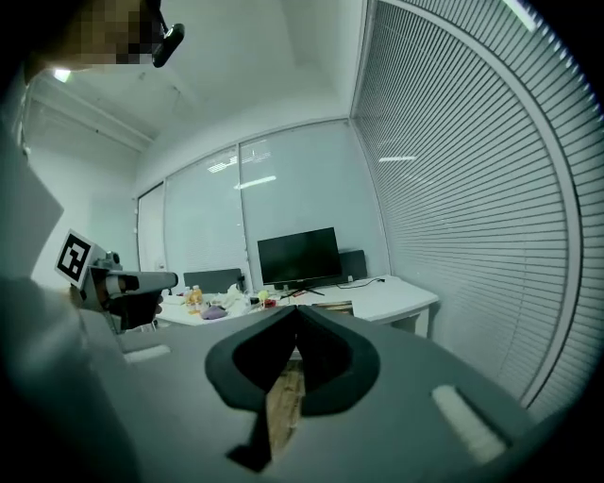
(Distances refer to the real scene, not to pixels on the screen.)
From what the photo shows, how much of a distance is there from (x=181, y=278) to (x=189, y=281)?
180 millimetres

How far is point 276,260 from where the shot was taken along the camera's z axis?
41.24 inches

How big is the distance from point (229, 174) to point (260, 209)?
531 millimetres

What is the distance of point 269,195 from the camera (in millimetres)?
1228

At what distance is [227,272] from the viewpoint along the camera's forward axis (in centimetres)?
122.2

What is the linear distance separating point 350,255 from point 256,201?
0.94 m

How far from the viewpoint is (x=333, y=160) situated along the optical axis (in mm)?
1163

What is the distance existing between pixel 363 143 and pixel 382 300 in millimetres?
1263

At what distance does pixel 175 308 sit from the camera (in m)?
0.85

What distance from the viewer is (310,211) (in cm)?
117.9

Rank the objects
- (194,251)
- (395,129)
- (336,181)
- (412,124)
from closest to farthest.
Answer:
(412,124)
(395,129)
(336,181)
(194,251)

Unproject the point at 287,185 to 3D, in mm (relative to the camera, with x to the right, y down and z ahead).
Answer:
(-126, -477, 1209)

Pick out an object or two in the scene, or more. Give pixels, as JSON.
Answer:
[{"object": "ceiling", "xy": [284, 58]}]

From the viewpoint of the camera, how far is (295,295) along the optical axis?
993 millimetres

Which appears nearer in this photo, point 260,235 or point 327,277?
point 327,277

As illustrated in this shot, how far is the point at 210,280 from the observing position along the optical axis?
1.25 meters

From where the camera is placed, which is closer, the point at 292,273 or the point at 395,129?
the point at 395,129

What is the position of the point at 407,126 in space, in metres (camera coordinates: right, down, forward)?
(0.548, -0.586, 0.525)
